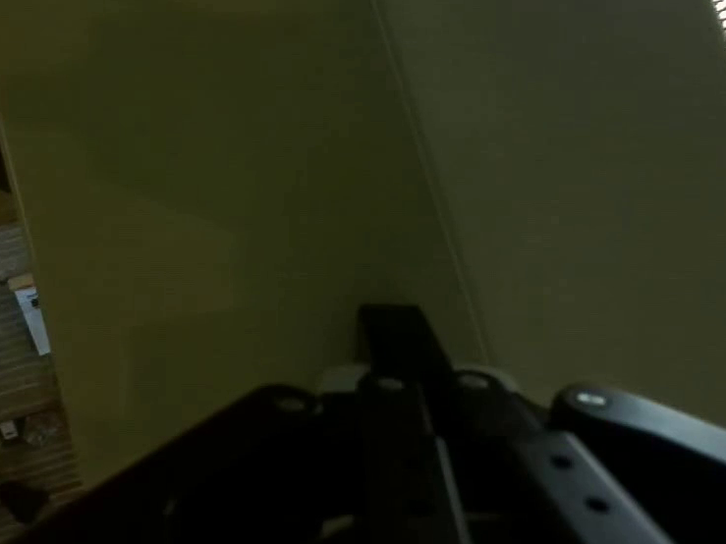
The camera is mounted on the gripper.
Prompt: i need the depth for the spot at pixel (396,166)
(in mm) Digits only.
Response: 178

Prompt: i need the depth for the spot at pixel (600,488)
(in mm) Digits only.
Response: 97

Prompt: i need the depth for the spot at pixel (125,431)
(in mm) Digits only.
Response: 165

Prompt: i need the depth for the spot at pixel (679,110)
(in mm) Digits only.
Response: 189

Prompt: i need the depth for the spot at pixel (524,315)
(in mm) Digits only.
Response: 179

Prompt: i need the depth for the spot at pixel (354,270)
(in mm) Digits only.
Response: 174

